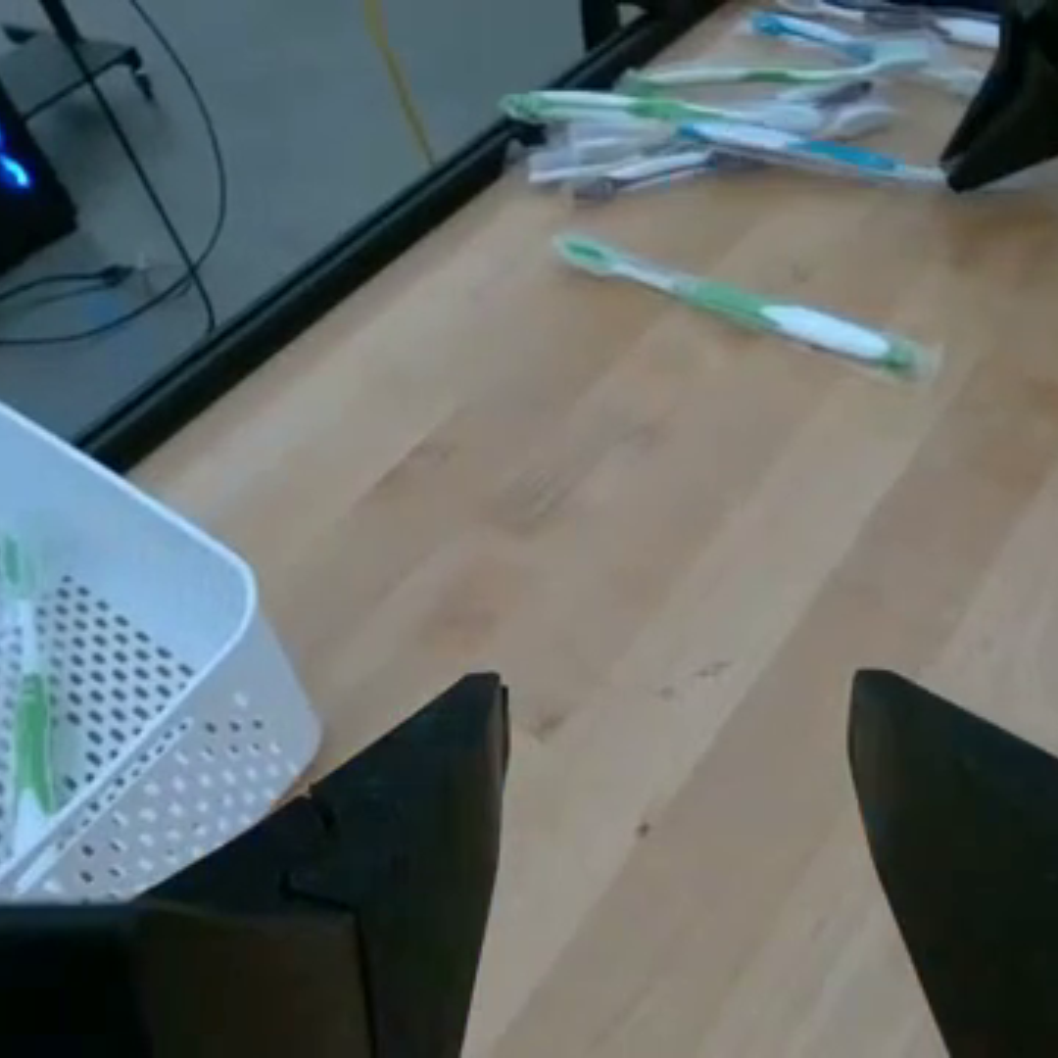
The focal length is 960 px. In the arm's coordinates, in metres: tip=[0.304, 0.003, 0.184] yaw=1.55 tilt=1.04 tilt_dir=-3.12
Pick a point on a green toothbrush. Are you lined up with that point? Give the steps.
Green toothbrush: pixel (30, 721)
Where the gripper would land if it went straight down: below the image
Offset right in the image ≈ -0.228 m
Offset up in the image ≈ 0.112 m
Image right, in the arm's axes = (cos(yaw), sin(yaw)) = (cos(1.55), sin(1.55)) = (0.021, 1.000)
Image up, in the arm's axes = (-sin(yaw), cos(yaw)) = (-1.000, 0.021)
Move = offset right × image right + offset up × image up = -0.228 × (0.021, 1.000) + 0.112 × (-1.000, 0.021) = (-0.117, -0.226) m
New position = tip + move = (0.304, 0.003) + (-0.117, -0.226) = (0.187, -0.223) m
Length of the move = √((-0.117)² + (-0.226)²) = 0.254 m
Lined up (within 0.02 m)? 0.254 ≥ 0.02, so no
